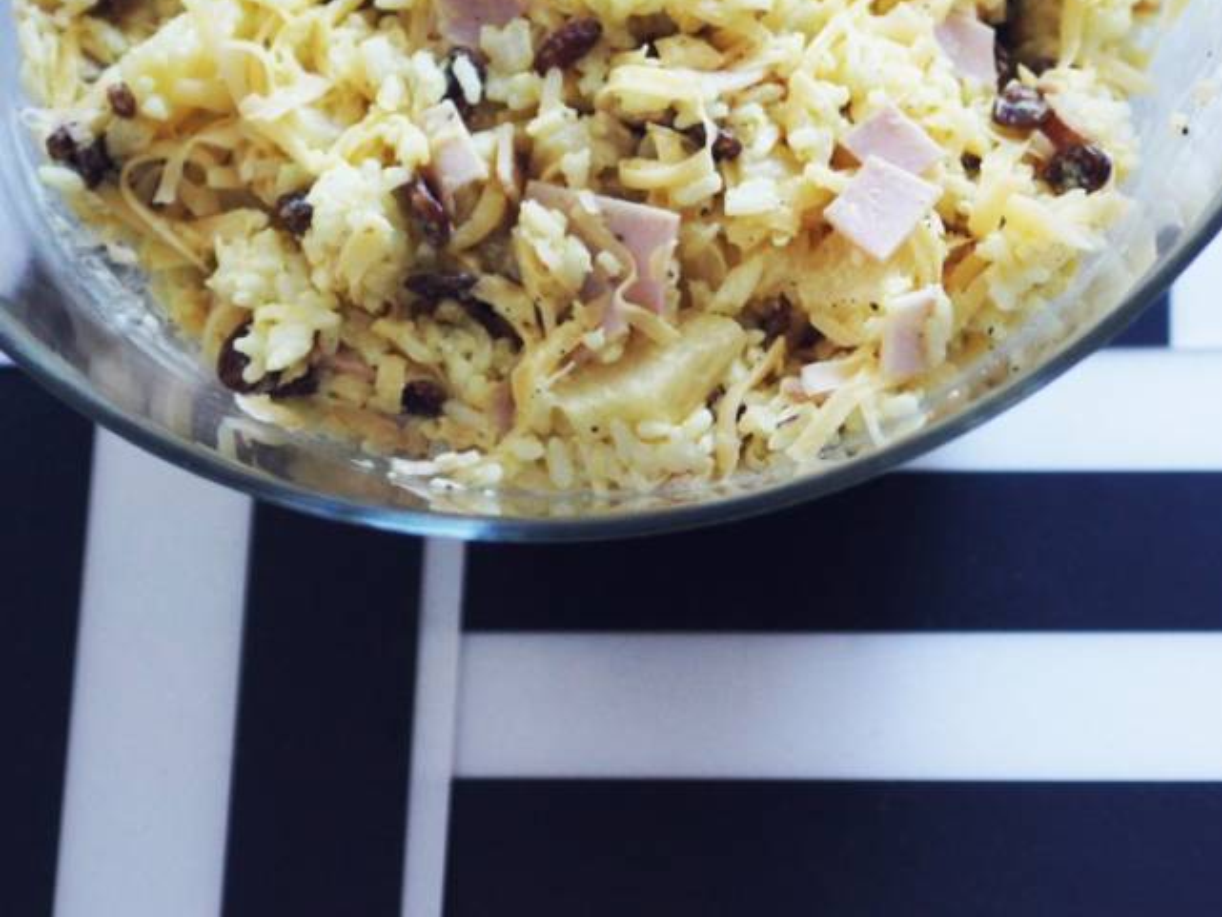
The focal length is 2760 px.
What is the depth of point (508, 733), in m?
0.50
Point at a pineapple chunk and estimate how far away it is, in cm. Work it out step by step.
Pixel: (654, 376)
Edge pixels: (563, 412), (744, 340)
Size in pixels = √((744 − 563)² + (412 − 340)²) = 195 px
Real size ≈ 3.0 cm
Distance = focal length × real size ÷ size in pixels = 2760 × 3.0 ÷ 195 = 42.5 cm
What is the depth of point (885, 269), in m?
0.42
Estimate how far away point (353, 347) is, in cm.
43.1
